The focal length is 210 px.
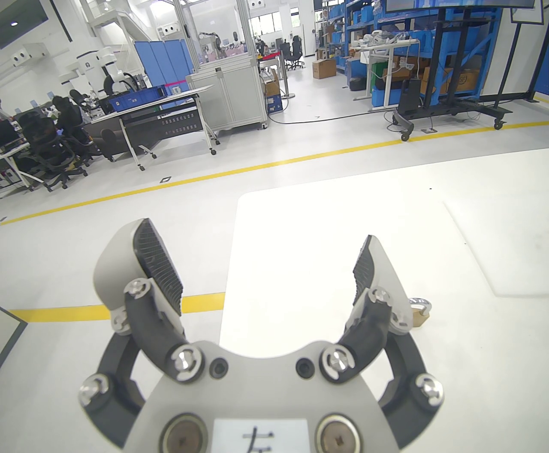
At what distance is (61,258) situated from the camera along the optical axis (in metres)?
1.795

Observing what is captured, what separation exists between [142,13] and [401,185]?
826.7 centimetres

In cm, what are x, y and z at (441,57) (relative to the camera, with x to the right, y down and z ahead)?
(194.7, -188.9, 207.1)

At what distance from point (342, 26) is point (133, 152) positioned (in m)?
6.058

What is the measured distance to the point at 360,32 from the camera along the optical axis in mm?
4149

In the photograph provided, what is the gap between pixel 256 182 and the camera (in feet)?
6.671

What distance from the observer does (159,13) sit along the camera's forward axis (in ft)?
17.402

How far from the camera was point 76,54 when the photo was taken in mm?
4757

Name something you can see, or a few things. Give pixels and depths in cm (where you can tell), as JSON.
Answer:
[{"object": "padlock", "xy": [421, 312], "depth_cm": 22.3}, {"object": "thin clear sheet", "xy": [493, 245]}]

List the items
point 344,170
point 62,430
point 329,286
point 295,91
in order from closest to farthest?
1. point 329,286
2. point 62,430
3. point 344,170
4. point 295,91

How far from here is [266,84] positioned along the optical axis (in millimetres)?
3436

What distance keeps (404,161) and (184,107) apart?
2616mm

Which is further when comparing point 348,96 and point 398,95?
point 348,96

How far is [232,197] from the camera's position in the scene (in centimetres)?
192.7

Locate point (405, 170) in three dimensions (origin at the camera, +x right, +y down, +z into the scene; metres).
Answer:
(0.321, -0.131, 0.467)

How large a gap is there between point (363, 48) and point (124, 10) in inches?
249.30

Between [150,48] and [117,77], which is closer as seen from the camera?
[117,77]

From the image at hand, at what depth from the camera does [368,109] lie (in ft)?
9.535
